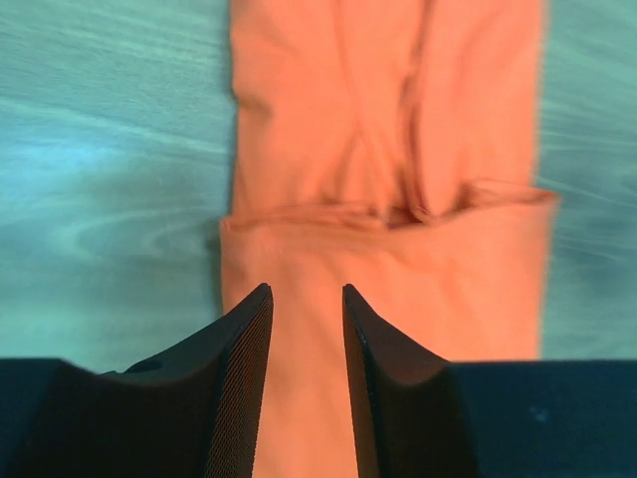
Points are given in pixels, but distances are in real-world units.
Operator: How far off is point (222, 190) from point (108, 318)? Don't use digits.
Robot: nine centimetres
Operator: What distance separates point (108, 318) from the camera? Don't use digits.
Robot: nineteen centimetres
Operator: Tell me the distance from the viewpoint to point (169, 62). Don't use digits.
Robot: nineteen centimetres
Operator: From the camera, how far is point (216, 169)? Don't use digits.
Robot: twenty-one centimetres
